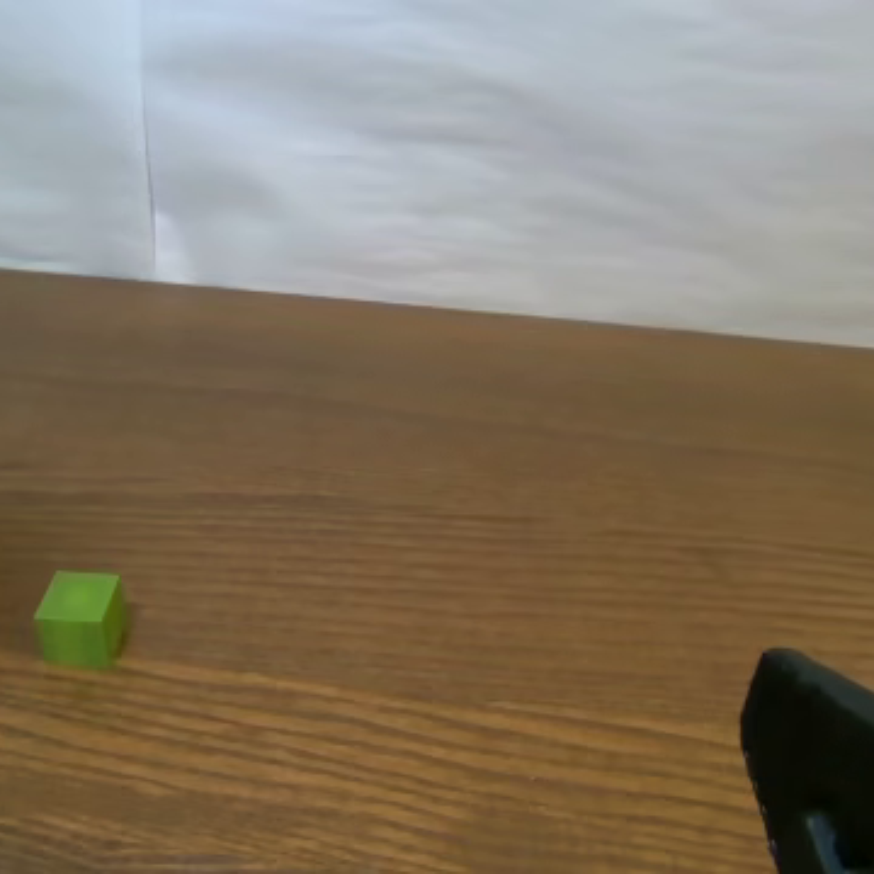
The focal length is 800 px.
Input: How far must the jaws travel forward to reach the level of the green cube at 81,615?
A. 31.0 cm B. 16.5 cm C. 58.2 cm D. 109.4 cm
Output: B
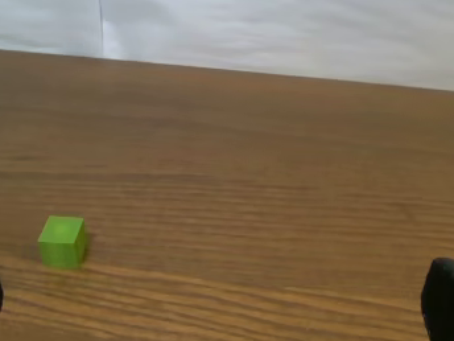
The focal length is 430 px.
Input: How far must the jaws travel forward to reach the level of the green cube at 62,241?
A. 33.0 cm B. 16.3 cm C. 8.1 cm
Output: B
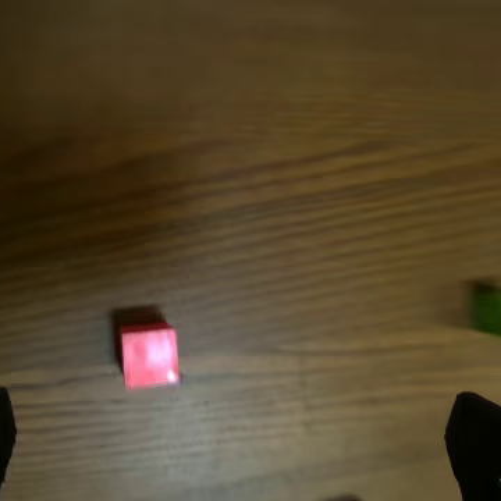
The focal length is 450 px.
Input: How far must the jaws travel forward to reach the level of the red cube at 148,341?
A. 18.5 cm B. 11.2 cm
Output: B
